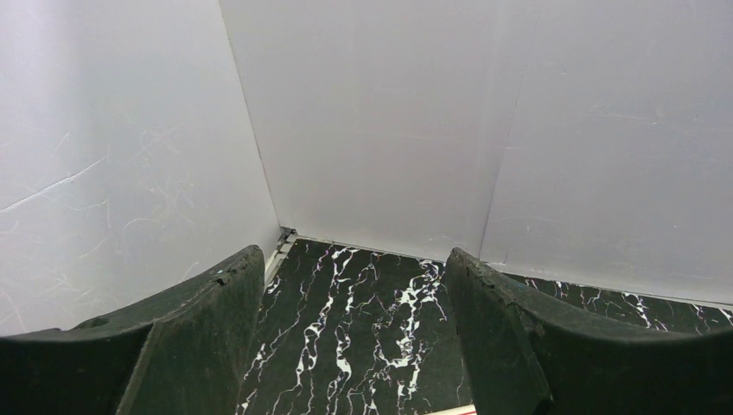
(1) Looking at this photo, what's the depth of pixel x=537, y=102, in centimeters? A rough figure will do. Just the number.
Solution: 48
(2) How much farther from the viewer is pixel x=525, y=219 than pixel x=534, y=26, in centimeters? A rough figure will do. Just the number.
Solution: 16
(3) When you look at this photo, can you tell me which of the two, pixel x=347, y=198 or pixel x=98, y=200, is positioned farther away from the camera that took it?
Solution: pixel x=347, y=198
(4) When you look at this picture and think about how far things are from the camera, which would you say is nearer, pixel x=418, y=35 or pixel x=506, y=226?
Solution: pixel x=418, y=35
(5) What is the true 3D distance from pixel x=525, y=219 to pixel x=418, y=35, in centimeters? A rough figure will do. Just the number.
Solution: 32
